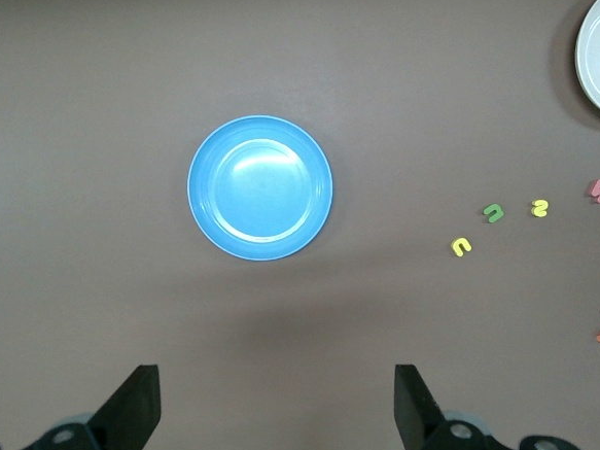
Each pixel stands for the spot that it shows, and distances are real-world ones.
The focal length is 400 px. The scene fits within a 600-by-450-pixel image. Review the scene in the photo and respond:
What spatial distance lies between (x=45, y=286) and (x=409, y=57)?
61.2 cm

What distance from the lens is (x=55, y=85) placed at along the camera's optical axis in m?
0.55

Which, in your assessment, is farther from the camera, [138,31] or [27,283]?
[27,283]

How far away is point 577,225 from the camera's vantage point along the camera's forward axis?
580 mm

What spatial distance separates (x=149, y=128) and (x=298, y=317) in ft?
1.12

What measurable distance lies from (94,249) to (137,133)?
178 millimetres

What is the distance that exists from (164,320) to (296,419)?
0.819 ft

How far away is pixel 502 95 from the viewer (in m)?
0.56

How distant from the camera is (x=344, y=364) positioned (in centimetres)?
59.6

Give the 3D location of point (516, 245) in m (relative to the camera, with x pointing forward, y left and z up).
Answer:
(0.582, -0.319, -0.030)

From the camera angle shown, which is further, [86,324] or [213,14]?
[86,324]

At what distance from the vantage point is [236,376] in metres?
0.60

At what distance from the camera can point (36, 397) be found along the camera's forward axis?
594mm

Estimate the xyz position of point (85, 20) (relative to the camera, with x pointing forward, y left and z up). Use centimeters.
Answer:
(53.7, 29.0, 27.8)

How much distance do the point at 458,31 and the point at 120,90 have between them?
1.557 ft

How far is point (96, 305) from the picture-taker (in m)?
0.58

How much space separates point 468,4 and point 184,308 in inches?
23.10

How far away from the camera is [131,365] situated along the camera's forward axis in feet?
1.94

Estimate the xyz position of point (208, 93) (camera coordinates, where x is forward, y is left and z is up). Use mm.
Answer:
(550, 127, 182)

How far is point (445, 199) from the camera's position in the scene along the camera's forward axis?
1.879 feet
